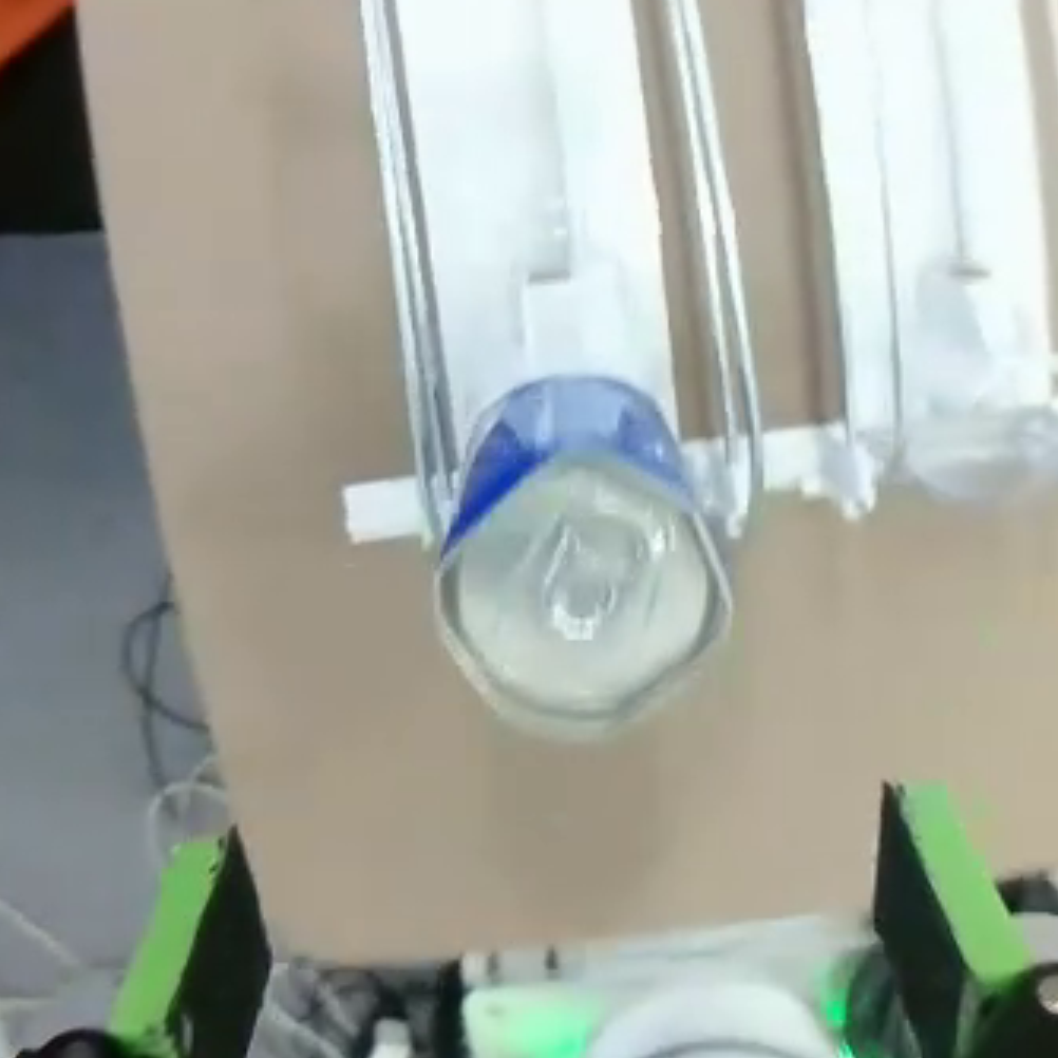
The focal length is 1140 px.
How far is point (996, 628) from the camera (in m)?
0.358
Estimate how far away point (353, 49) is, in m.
0.306
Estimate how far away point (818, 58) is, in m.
0.301
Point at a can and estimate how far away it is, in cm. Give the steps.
Pixel: (584, 597)
Edges: (436, 610), (699, 508)
Size in the image = √((699 − 436)² + (610 − 508)²) = 282 px
Physical size ≈ 5.0 cm
Depth = focal length × physical size ÷ size in the image = 1140 × 5.0 ÷ 282 = 20.2 cm
